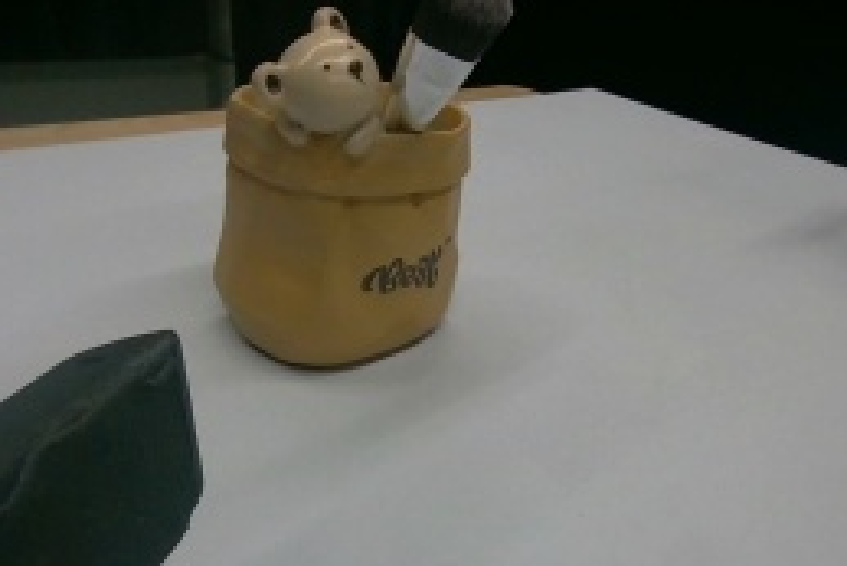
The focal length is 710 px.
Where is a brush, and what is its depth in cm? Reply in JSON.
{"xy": [426, 83], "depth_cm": 19.5}
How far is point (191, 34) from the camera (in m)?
1.801
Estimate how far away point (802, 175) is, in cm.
56.3
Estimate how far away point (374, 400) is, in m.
0.231
